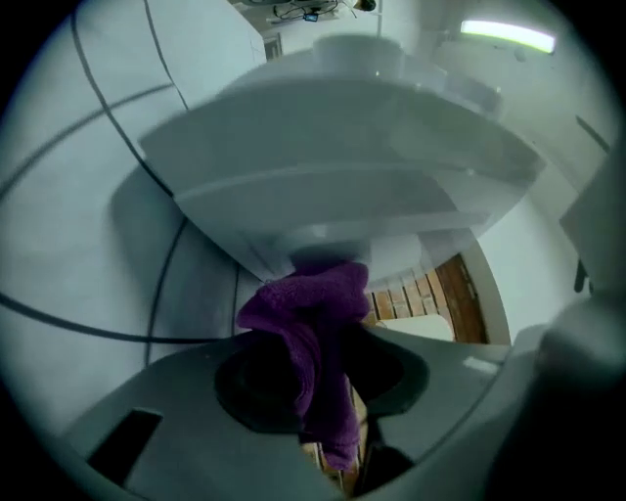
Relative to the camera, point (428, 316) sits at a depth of 0.310m.
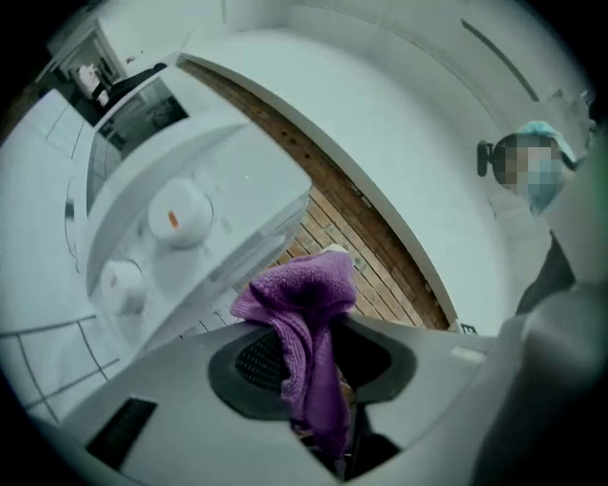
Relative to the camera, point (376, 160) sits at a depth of 0.551m.
